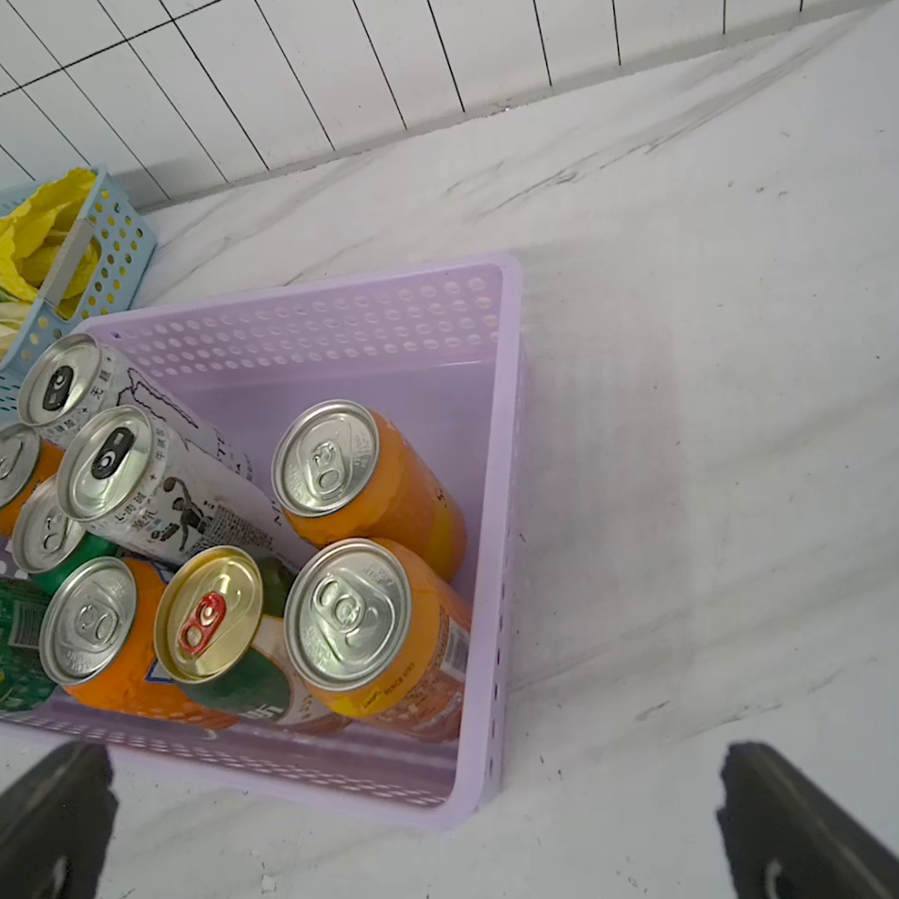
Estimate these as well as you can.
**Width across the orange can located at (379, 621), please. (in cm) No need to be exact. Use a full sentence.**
The real width of the orange can located at (379, 621) is roughly 7cm.

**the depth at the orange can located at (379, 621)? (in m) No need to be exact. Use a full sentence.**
Along the camera's viewing axis, the orange can located at (379, 621) is 0.24m out.

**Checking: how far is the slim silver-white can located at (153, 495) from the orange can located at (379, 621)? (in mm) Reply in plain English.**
Straight-line distance, the slim silver-white can located at (153, 495) to the orange can located at (379, 621): 118mm.

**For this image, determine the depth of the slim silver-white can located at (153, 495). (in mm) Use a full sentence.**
The slim silver-white can located at (153, 495) sits 282mm from the camera.

